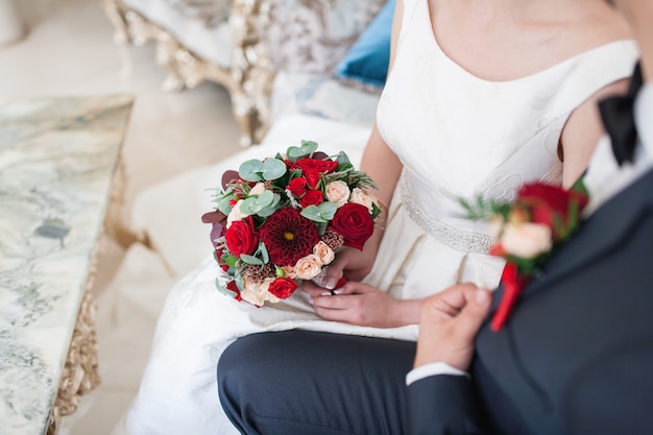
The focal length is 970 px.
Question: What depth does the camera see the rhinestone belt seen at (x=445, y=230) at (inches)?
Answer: 57.0 inches

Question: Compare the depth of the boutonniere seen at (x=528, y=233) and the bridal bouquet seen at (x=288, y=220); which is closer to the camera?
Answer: The boutonniere

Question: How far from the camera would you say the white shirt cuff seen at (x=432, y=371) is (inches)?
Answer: 44.5 inches

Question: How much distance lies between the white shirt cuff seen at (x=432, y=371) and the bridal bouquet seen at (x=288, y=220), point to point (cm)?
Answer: 29.6 centimetres

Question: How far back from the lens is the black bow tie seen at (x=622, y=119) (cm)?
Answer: 96.1 centimetres

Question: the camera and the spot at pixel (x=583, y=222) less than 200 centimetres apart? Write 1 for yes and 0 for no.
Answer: 1

